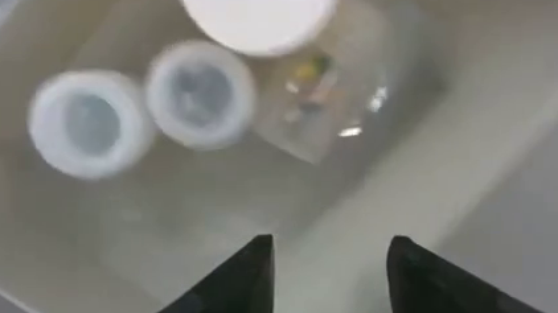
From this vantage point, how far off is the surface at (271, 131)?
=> It's roughly 20.3 cm from the lens.
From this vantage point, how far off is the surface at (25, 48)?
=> It's roughly 18.6 cm from the lens.
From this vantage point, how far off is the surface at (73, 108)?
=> It's roughly 13.3 cm from the lens.
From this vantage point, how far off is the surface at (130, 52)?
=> It's roughly 19.0 cm from the lens.
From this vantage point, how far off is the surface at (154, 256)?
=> It's roughly 20.6 cm from the lens.
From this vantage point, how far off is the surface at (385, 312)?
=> It's roughly 22.3 cm from the lens.
